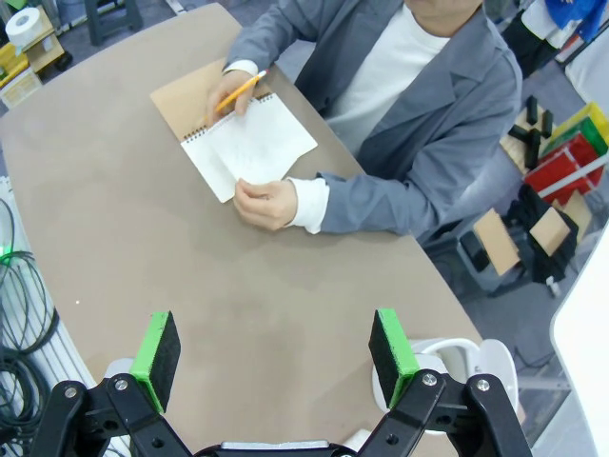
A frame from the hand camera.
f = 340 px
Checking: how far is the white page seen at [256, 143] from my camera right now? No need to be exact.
Around 24 in.
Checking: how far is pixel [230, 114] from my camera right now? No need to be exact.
Around 24 in.
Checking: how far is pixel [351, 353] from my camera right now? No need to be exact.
Around 21 in.
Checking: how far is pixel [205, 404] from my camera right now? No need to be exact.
Around 19 in.
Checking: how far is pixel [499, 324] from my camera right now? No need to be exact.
Around 61 in.
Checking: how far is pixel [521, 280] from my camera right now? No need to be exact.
Around 55 in.
